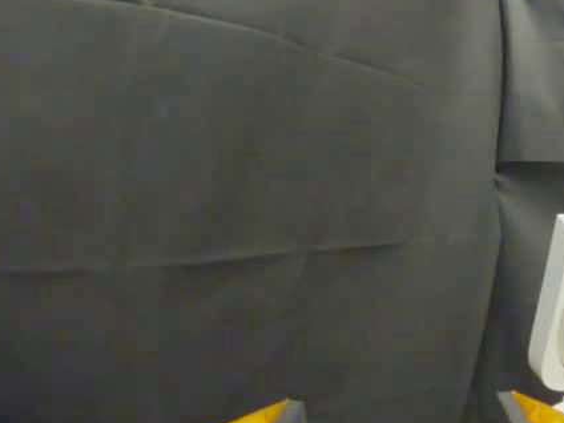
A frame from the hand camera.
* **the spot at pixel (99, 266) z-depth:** 57 centimeters
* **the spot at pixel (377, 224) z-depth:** 88 centimeters
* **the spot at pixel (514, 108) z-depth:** 110 centimeters
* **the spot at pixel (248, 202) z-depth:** 72 centimeters
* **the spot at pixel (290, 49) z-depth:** 74 centimeters
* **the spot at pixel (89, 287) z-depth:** 57 centimeters
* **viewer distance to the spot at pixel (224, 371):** 69 centimeters
